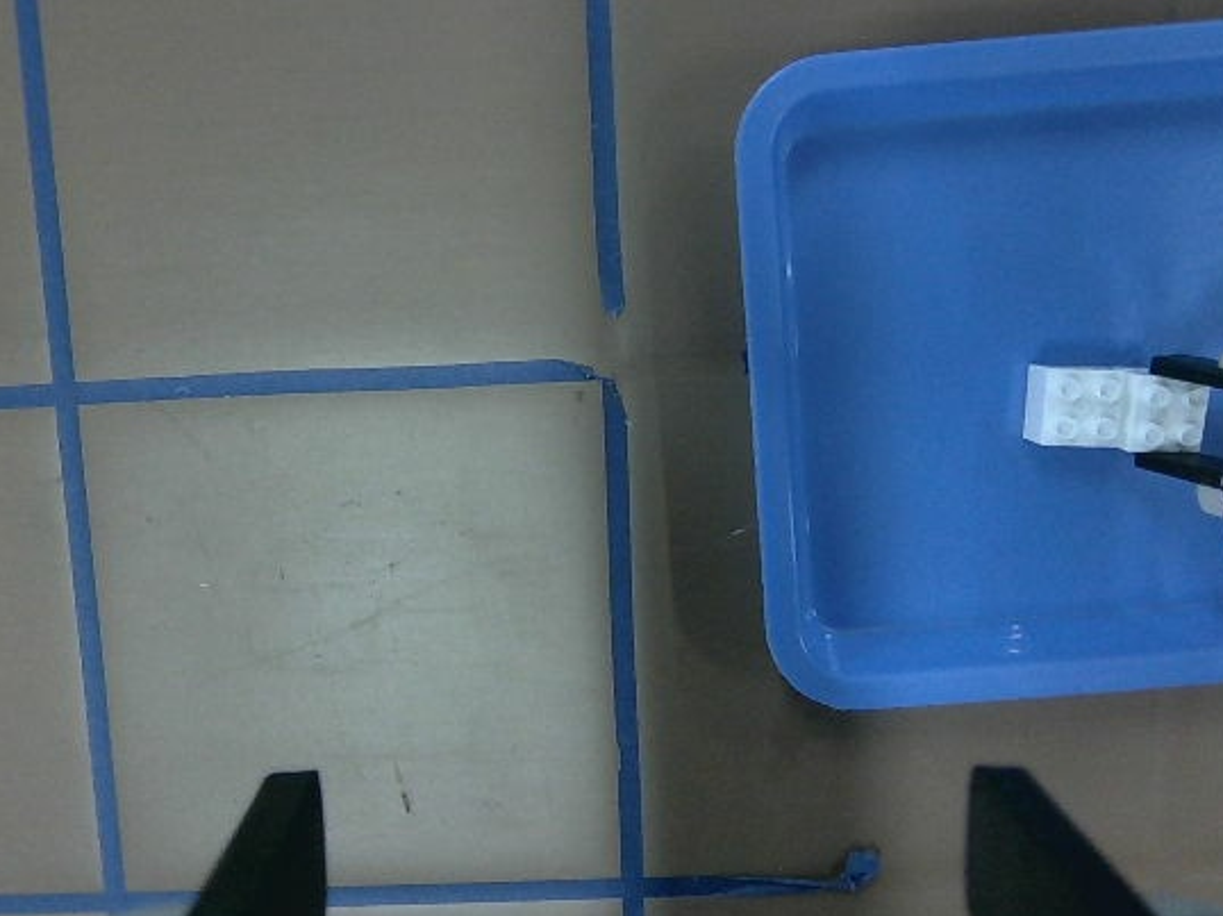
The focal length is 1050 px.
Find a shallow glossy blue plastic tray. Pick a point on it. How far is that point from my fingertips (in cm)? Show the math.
Where the fingertips would meet: at (650, 779), depth: about 16.0 cm
Shallow glossy blue plastic tray: at (905, 262), depth: about 44.6 cm
Ahead = object depth - fingertip depth = 44.6 - 16.0 = 28.6 cm
Right of the fingertips: about 12.9 cm
Down from the fingertips: about -11.5 cm
Total distance = sqrt(ahead^2 + right^2 + down^2) = sqrt(28.6^2 + 12.9^2 + (-11.5)^2) = 33.4 cm
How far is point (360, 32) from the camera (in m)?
0.441
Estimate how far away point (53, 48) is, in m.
0.445
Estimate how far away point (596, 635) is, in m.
0.469
